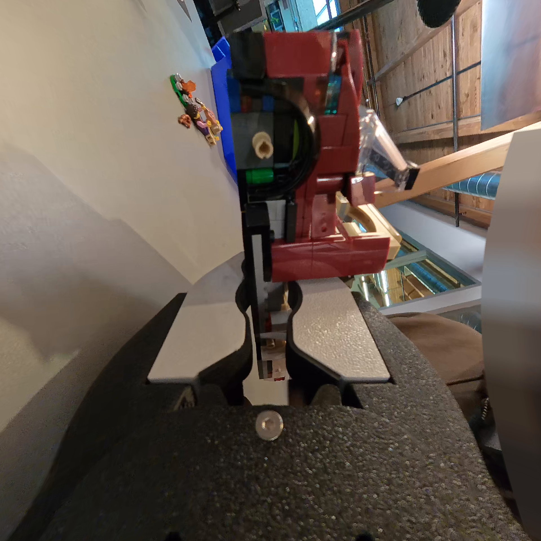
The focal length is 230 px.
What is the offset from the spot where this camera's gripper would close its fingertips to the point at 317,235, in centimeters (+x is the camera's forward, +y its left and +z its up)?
(-5.4, -1.9, 0.4)

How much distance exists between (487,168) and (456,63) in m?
2.619

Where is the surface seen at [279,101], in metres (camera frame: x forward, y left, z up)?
(0.068, -0.003, 0.051)

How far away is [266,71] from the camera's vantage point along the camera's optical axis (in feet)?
0.216

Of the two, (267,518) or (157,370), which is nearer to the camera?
(267,518)

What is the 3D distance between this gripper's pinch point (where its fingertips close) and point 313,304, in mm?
63

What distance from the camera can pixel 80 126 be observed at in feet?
0.375

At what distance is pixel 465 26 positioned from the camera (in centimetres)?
276.5

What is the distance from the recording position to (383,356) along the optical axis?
0.224ft

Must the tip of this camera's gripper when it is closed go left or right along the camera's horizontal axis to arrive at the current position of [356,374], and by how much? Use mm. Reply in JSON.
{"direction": "right", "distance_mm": 25}

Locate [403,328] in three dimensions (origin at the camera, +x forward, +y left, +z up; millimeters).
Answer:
(371, -218, -94)

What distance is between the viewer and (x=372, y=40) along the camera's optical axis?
462.3 cm

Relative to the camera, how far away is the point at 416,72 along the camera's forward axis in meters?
3.861

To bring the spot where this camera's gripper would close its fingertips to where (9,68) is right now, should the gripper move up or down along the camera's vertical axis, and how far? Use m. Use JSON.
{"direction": "up", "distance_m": 0.071}

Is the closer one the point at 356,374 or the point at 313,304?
the point at 356,374

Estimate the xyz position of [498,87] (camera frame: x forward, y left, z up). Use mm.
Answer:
(1606, -1614, 1297)

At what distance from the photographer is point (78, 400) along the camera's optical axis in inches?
3.13

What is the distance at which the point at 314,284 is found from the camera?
3.87 inches

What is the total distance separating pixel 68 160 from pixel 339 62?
0.118 meters

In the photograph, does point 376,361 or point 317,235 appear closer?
point 376,361

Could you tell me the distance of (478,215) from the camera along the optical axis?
314.9cm

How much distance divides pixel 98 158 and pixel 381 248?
147mm

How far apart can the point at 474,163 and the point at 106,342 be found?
7.461ft

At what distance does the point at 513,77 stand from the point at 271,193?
2.606 meters

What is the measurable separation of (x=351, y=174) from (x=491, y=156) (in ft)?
7.408
